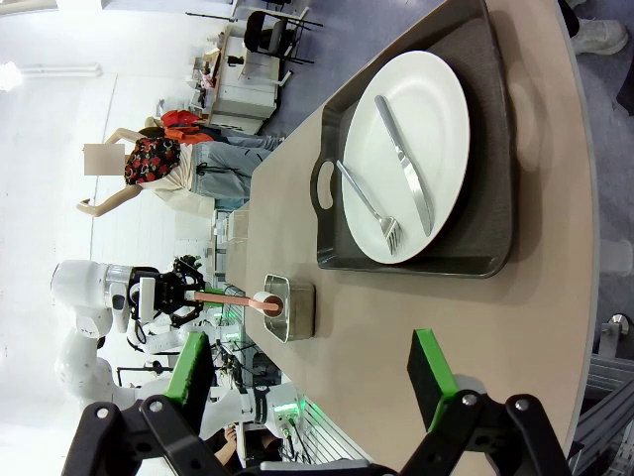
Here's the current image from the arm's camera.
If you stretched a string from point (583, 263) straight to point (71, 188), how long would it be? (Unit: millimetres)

4881 millimetres

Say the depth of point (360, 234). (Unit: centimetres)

48.2 centimetres

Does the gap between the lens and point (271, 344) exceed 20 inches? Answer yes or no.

yes

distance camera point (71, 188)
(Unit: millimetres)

3740 millimetres

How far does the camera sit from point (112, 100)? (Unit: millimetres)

3817 millimetres

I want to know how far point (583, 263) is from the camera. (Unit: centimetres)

21.2 centimetres

